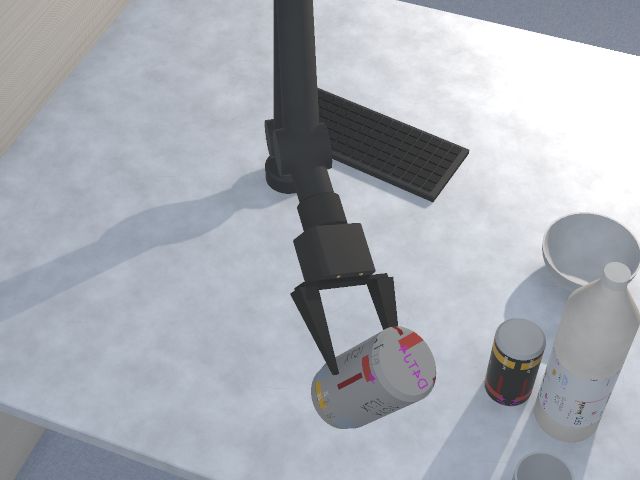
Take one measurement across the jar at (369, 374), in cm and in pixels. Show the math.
True span ≈ 8.4 cm
Edge pixels: (356, 346), (389, 413)
Apparent span = √((389 − 356)² + (413 − 346)²) = 75 px
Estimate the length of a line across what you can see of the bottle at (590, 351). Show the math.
True span ≈ 8.4 cm
Edge pixels: (555, 338), (622, 364)
Apparent span = √((622 − 555)² + (364 − 338)²) = 72 px
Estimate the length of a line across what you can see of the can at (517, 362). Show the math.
True span ≈ 6.3 cm
Edge pixels: (490, 356), (538, 368)
Apparent span = √((538 − 490)² + (368 − 356)²) = 49 px
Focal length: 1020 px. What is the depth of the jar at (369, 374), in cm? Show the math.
Depth = focal length × true span / apparent span = 1020 × 8.4 / 75 = 114.2 cm
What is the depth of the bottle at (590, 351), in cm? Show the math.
Depth = focal length × true span / apparent span = 1020 × 8.4 / 72 = 119.0 cm
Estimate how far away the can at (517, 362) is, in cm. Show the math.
Depth = focal length × true span / apparent span = 1020 × 6.3 / 49 = 131.1 cm
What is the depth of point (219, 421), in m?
1.383
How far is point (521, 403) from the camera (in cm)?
139.4
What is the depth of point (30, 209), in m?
1.632
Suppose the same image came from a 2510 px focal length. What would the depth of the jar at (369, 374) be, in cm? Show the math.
Depth = focal length × true span / apparent span = 2510 × 8.4 / 75 = 281.1 cm
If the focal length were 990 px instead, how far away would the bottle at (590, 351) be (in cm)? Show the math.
Depth = focal length × true span / apparent span = 990 × 8.4 / 72 = 115.5 cm
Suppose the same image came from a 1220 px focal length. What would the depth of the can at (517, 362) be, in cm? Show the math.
Depth = focal length × true span / apparent span = 1220 × 6.3 / 49 = 156.9 cm
